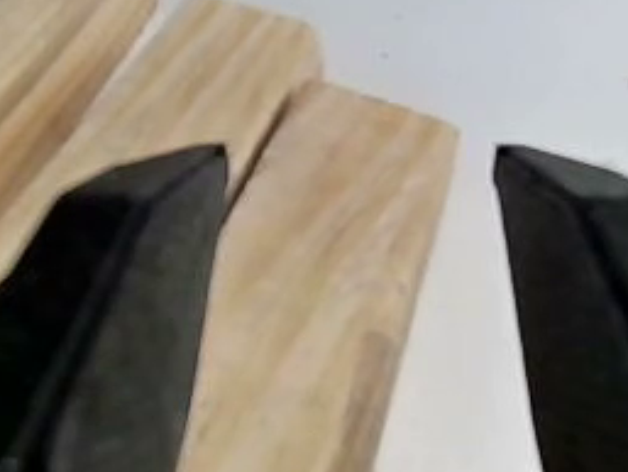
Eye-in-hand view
The z-distance from the camera to pixel <428, 446> is 5.0 inches.
The range from the camera to pixel <333, 365> is 4.6 inches.
From pixel <284, 390> to pixel <426, 199> it is 1.8 inches.
When pixel <248, 1> and pixel <426, 199> are compared by distance to the camera, the closer is pixel <426, 199>.
